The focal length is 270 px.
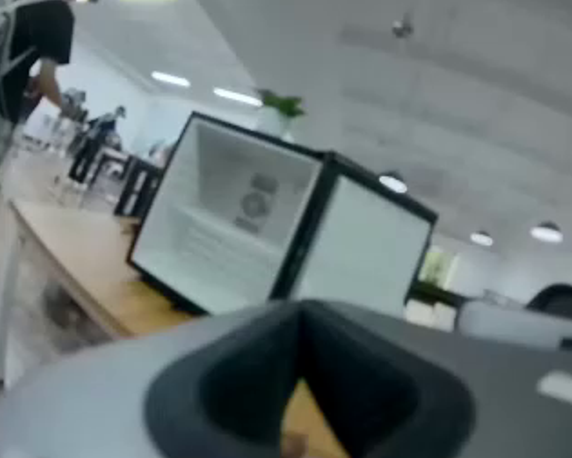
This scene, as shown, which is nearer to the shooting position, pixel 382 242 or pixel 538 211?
pixel 382 242

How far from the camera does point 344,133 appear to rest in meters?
4.77

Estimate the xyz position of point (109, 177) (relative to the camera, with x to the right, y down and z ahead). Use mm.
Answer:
(-2931, -745, 4074)

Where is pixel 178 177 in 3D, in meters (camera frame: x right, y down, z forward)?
(-0.287, -0.130, 0.697)

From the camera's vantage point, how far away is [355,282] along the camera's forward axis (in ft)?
1.99

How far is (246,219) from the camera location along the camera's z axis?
2.676ft

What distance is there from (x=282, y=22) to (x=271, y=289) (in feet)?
8.02

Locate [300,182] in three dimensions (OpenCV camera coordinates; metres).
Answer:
(0.042, -0.133, 0.783)

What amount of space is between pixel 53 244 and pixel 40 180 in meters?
3.88

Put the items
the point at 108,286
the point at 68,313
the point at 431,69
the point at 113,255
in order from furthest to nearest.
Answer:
1. the point at 431,69
2. the point at 68,313
3. the point at 113,255
4. the point at 108,286

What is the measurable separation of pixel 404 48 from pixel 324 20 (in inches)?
41.41

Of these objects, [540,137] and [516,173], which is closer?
[540,137]

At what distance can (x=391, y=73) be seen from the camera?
3185 mm

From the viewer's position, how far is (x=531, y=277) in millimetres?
4543

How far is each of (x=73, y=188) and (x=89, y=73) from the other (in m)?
2.20

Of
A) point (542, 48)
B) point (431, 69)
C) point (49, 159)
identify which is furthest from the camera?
point (49, 159)

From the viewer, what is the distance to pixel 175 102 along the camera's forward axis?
16.491ft

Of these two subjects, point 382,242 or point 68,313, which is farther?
point 68,313

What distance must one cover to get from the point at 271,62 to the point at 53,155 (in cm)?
391.8

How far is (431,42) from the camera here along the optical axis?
2.42 m

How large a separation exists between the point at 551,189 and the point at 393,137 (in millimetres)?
3365

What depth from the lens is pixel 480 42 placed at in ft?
6.93

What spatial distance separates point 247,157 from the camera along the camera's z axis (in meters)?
0.77
